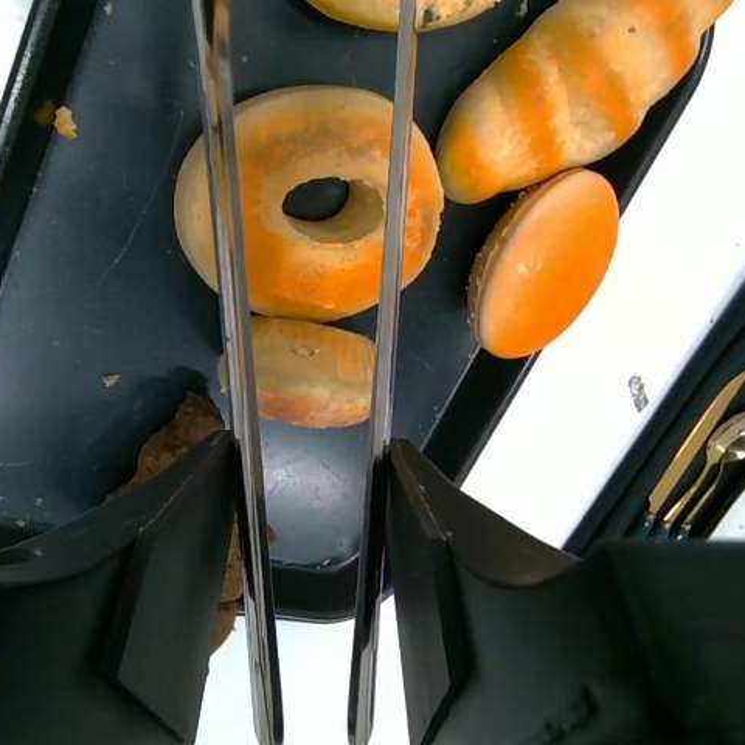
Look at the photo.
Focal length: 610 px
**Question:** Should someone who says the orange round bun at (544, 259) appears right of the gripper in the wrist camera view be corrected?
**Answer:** no

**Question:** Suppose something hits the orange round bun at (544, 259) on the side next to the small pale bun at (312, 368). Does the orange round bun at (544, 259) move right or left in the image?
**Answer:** right

